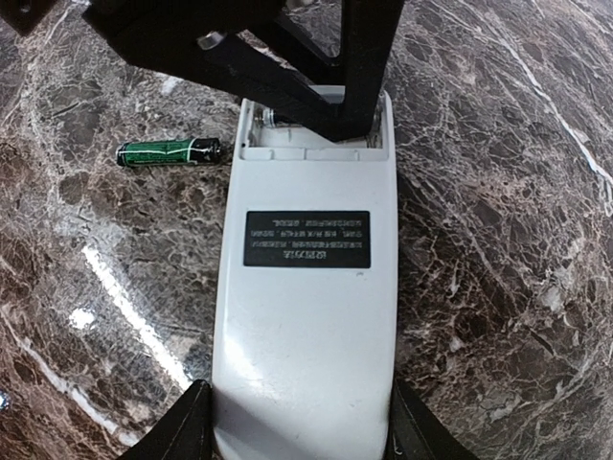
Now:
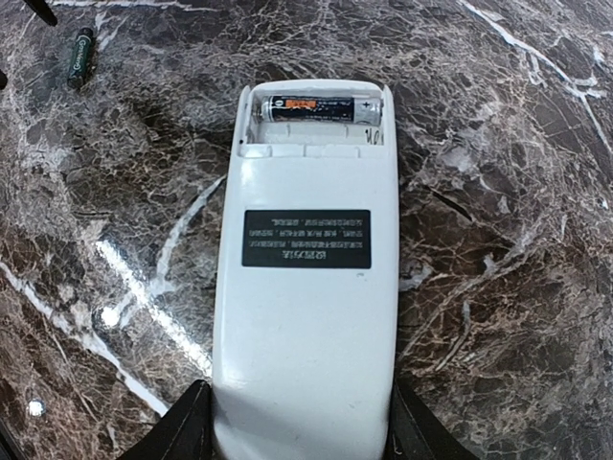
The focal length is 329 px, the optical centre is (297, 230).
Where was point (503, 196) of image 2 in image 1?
[576, 331]
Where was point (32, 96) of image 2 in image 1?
[64, 131]
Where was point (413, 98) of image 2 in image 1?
[523, 234]
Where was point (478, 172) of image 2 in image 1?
[563, 309]
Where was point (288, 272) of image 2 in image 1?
moved
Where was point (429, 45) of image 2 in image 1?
[536, 171]
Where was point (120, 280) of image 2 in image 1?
hidden
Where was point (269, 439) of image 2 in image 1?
moved
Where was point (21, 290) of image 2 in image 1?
[66, 392]
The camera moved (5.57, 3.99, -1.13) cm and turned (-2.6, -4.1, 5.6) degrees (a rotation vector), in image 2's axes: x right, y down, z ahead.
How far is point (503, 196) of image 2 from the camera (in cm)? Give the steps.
Same point in image 1: (576, 331)
Lens distortion: too large to triangulate
Depth by eye ~ 10.8 cm
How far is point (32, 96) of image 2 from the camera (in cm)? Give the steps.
Same point in image 1: (64, 131)
Lens distortion: too large to triangulate
Depth by eye ~ 14.6 cm
